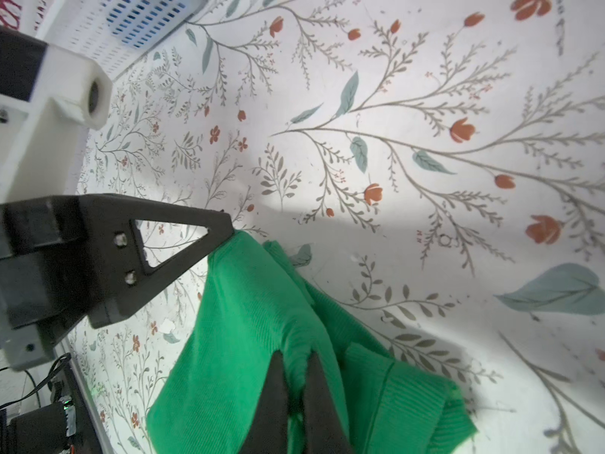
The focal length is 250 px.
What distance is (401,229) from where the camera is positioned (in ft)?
0.47

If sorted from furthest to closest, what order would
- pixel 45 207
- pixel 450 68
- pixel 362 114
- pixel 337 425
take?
pixel 362 114, pixel 450 68, pixel 45 207, pixel 337 425

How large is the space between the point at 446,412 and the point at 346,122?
0.16 meters

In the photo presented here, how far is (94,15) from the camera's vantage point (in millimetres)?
259

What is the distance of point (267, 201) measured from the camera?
0.20 metres

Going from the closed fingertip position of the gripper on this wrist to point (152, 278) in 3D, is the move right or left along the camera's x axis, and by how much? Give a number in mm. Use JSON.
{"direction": "left", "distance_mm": 85}

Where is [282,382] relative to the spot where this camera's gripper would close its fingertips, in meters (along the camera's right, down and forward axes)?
(-0.003, -0.005, -0.019)

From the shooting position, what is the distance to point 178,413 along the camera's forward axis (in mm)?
154

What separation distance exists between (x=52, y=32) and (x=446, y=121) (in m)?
0.40

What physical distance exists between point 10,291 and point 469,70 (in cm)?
23.3

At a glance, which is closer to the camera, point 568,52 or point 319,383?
point 319,383

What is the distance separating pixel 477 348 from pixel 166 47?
0.42 m

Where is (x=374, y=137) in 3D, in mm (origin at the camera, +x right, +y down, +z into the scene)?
(45, -52, 157)

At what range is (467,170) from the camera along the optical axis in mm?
129

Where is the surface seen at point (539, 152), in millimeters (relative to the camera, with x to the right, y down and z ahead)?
(106, -31, 115)

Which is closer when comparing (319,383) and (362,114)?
(319,383)

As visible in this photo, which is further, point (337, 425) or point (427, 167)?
point (427, 167)

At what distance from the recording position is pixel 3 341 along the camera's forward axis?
106 mm

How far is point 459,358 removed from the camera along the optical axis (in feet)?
0.41

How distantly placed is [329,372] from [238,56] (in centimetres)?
25.7

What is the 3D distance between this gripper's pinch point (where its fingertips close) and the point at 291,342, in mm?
11

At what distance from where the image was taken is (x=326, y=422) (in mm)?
63

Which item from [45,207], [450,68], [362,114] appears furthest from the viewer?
[362,114]

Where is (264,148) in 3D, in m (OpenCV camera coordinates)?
(-0.032, -0.062, 0.209)

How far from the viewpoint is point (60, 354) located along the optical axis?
0.45 metres

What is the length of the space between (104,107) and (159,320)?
0.691 feet

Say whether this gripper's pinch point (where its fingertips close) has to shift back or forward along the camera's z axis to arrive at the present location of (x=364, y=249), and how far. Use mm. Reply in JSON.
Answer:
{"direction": "forward", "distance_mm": 60}
